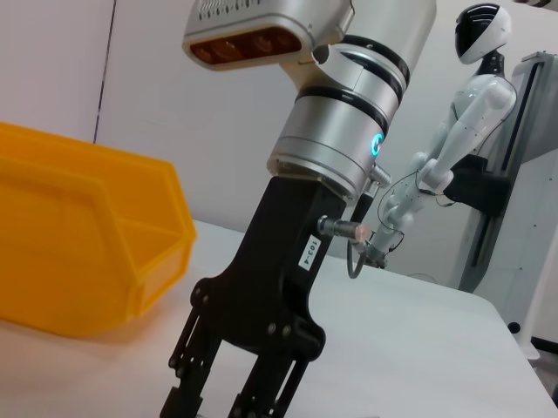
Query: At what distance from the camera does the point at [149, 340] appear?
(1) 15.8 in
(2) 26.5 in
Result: 1
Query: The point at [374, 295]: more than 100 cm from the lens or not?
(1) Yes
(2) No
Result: 2
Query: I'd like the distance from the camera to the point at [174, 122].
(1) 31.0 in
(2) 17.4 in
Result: 1
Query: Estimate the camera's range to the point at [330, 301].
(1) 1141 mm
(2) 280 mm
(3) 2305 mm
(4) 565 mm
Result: 4
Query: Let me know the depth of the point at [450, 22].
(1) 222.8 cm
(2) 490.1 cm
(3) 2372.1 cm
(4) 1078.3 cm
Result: 1
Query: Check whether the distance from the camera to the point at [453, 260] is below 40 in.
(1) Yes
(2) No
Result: 2
